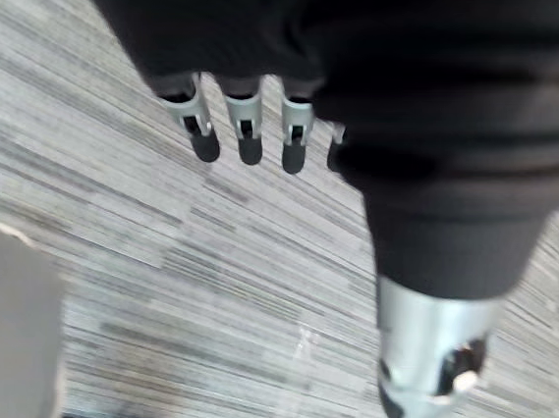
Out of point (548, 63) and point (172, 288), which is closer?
point (548, 63)

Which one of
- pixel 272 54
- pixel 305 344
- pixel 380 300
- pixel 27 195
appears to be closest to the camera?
pixel 272 54

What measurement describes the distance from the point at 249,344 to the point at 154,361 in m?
0.174

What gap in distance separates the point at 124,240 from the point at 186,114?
0.422 m

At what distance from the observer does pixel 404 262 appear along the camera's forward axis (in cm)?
11.3

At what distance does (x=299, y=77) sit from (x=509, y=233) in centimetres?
7.3

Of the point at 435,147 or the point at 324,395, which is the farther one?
the point at 324,395

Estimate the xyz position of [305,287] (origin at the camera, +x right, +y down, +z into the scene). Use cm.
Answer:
(5.7, 17.7, 65.6)

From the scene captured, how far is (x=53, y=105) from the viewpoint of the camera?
0.500 meters

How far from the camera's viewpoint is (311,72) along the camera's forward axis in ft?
0.277

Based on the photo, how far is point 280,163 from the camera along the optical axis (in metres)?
0.672

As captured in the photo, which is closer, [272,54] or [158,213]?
[272,54]

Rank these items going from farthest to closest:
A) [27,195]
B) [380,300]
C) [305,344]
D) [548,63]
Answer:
1. [305,344]
2. [27,195]
3. [380,300]
4. [548,63]

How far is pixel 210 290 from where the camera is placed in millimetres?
565

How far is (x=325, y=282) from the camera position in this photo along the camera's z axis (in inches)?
26.82

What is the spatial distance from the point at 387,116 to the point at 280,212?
58.9cm

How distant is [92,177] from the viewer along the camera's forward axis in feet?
1.665

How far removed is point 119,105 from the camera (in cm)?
54.2

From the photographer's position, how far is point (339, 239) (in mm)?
716

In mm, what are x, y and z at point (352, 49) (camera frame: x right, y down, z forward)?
(16, -35, 67)

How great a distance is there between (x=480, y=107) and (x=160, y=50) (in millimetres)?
110

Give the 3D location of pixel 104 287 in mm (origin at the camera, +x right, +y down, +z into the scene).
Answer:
(-291, 131, 491)

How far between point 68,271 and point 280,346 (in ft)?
1.358
